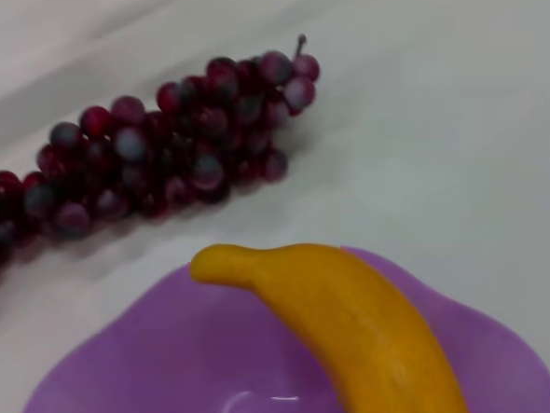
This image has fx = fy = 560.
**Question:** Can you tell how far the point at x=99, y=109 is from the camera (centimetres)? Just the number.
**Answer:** 29.6

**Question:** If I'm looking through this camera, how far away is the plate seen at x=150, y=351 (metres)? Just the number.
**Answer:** 0.240

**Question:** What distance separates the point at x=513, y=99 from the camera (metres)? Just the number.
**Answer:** 0.348

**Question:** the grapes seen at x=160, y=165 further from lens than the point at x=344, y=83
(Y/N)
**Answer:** N.

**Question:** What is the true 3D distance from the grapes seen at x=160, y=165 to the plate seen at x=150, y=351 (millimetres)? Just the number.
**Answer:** 103

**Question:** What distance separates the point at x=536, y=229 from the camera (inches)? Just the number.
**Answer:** 11.6

